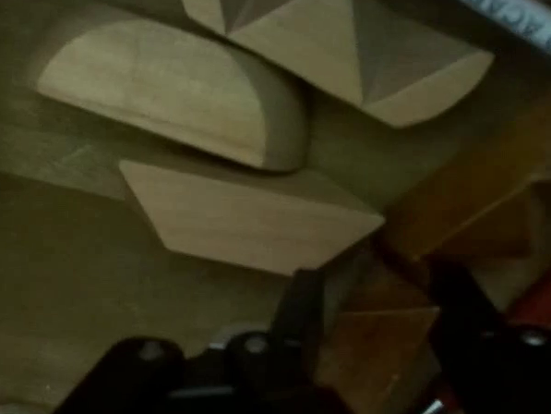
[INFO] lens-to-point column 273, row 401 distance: 10.2 centimetres
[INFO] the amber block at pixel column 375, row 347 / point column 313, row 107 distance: 6.3 centimetres
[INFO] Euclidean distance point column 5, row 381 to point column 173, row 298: 5.9 centimetres
